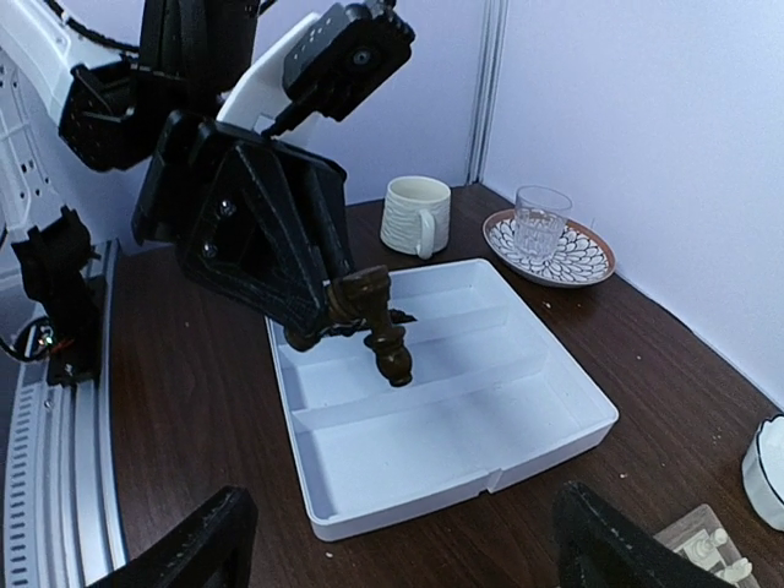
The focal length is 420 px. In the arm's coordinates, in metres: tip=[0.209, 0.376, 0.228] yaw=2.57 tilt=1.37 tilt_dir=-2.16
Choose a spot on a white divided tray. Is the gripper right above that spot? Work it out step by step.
White divided tray: pixel (499, 407)
Going straight down, the gripper lands: below the image
Error right in the image ≈ 0.106 m
Error up in the image ≈ 0.201 m
Image right, in the arm's axes = (cos(yaw), sin(yaw)) = (cos(2.57), sin(2.57)) = (-0.841, 0.541)
Image up, in the arm's axes = (-sin(yaw), cos(yaw)) = (-0.541, -0.841)
Move = error right × image right + error up × image up = 0.106 × (-0.841, 0.541) + 0.201 × (-0.541, -0.841) = (-0.198, -0.112) m
Goal = tip + move = (0.209, 0.376) + (-0.198, -0.112) = (0.011, 0.264) m
Distance to move = √((-0.198)² + (-0.112)²) = 0.227 m
Lined up (within 0.02 m)? 0.227 ≥ 0.02, so no
